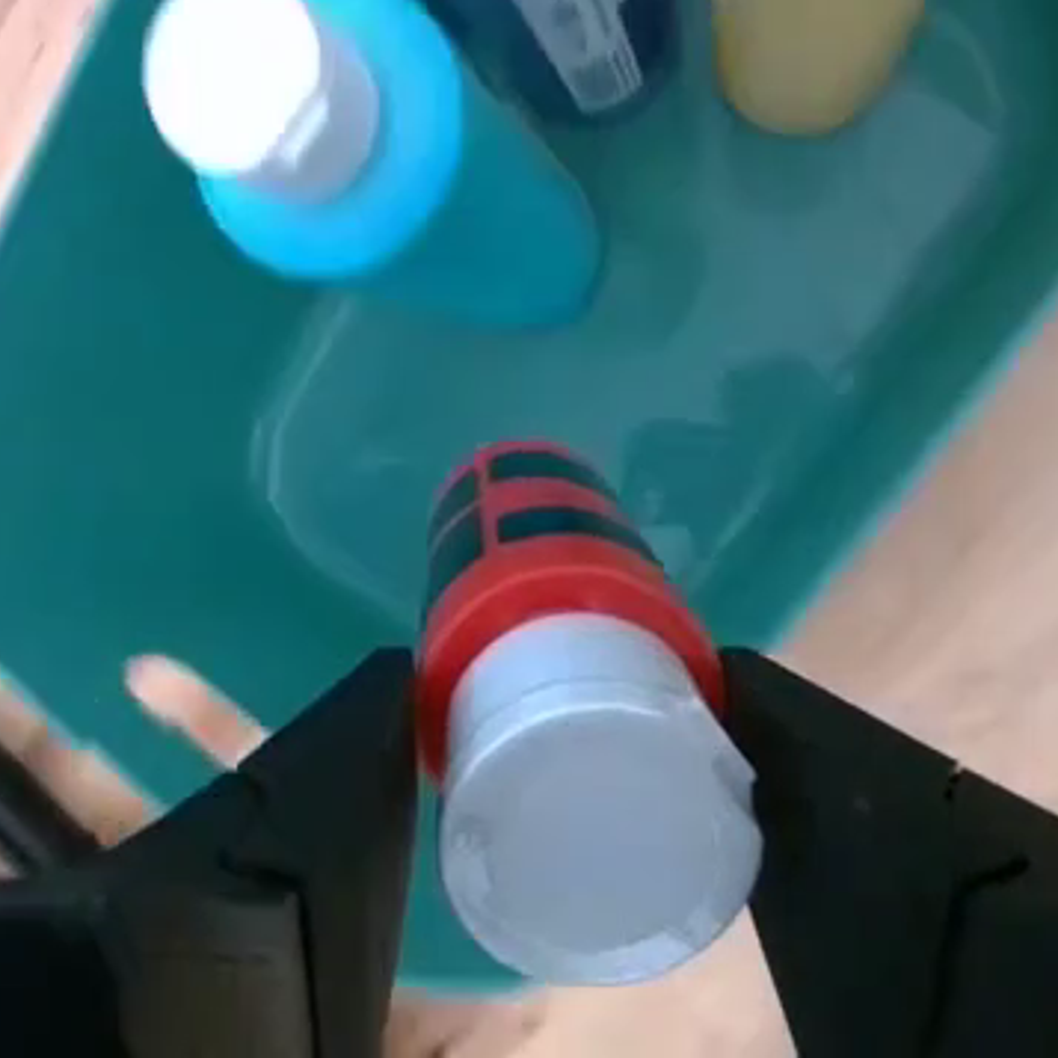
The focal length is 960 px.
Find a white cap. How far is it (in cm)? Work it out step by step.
Pixel: (603, 846)
Opposite edges: (600, 614), (600, 982)
Span in pixels = 982 - 614 = 368 px
Real span ~ 3.2 cm
Depth = focal length * real span / span in pixels = 960 * 3.2 / 368 = 8.3 cm
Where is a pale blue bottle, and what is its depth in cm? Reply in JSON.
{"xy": [386, 188], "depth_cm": 15.3}
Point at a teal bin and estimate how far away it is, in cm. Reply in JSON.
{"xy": [200, 422], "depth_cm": 29.0}
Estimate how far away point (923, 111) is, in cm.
25.2
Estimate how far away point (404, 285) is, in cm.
17.8
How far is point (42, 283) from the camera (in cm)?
21.7
